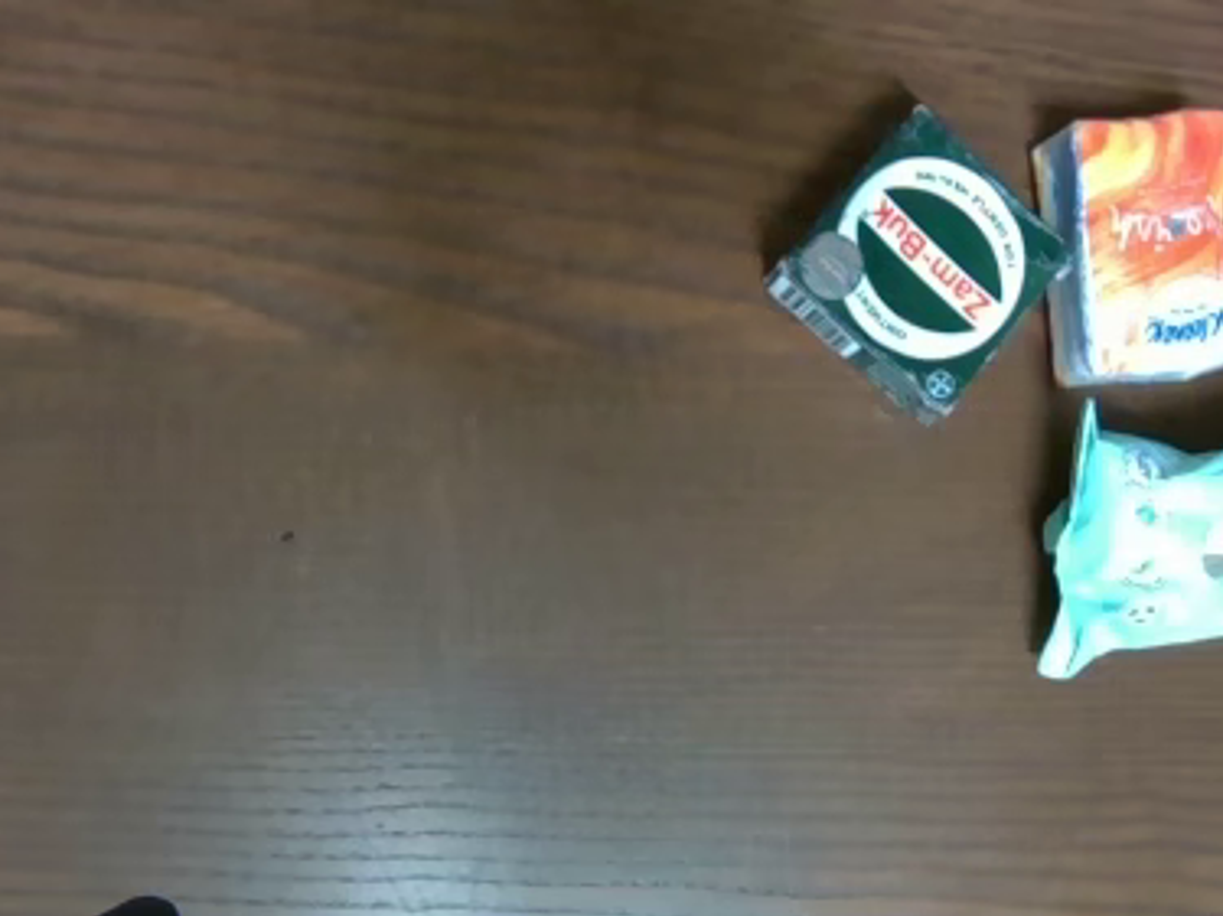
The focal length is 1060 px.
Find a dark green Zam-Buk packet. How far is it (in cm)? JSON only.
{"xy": [927, 262], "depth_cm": 29.7}
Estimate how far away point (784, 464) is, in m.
0.32
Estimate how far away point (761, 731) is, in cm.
32.2
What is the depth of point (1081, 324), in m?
0.30
